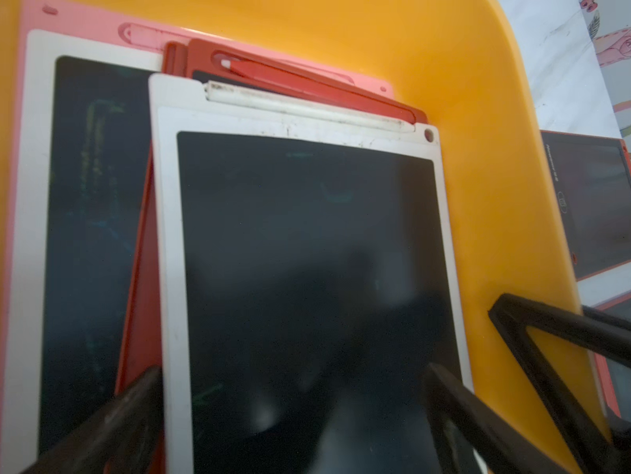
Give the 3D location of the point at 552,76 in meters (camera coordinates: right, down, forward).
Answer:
(0.274, -0.175, 0.325)

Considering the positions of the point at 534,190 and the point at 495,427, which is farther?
the point at 534,190

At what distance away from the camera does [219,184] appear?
9.8cm

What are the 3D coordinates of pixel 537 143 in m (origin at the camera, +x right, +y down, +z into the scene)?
(0.100, -0.040, 0.127)

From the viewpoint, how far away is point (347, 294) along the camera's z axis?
121 millimetres

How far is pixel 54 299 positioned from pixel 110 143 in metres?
0.06

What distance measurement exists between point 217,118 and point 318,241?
0.06m

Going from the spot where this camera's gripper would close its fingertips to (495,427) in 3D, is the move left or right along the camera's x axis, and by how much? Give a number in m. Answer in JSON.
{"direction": "right", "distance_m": 0.051}

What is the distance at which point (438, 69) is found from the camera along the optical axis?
15.5 centimetres

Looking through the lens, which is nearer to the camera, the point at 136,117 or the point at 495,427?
the point at 495,427

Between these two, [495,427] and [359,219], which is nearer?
[495,427]

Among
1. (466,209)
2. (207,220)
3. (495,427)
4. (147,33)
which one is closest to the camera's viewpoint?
(495,427)

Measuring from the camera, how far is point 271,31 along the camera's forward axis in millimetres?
140

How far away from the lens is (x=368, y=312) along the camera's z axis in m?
0.12

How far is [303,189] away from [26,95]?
0.11 meters

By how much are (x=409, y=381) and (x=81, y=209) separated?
0.16m

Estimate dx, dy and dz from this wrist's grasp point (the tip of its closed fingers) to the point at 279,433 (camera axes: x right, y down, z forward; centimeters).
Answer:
(-0.7, 2.1, 0.4)

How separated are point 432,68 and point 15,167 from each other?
7.89 inches

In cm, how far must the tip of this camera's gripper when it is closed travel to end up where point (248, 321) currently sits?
2.7

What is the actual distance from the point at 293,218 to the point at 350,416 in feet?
0.27

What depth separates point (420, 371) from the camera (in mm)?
136

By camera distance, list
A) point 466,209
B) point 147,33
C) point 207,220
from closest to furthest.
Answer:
point 207,220 < point 147,33 < point 466,209

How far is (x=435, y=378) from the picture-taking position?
9.2 cm

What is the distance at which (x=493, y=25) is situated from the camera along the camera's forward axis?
13.2cm

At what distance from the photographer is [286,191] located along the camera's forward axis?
0.11 metres

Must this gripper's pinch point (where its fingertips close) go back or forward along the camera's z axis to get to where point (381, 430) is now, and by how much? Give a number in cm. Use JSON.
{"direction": "forward", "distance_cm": 2.5}

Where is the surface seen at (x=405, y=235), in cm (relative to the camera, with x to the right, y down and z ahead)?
(4.6, -0.1, 14.0)
